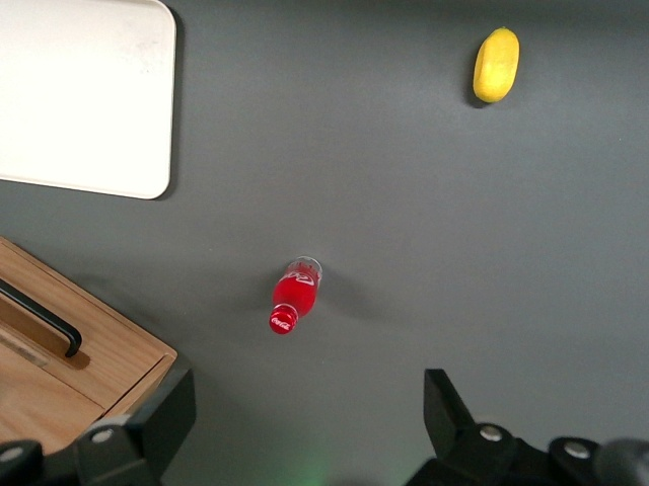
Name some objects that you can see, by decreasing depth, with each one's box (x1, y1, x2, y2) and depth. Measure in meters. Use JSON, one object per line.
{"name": "white tray", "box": [0, 0, 175, 198], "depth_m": 0.553}
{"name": "yellow plastic fruit", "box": [474, 27, 519, 102], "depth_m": 0.483}
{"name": "red coca-cola bottle", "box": [269, 256, 322, 334], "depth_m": 0.457}
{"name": "wooden drawer box", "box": [0, 238, 176, 454], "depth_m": 0.437}

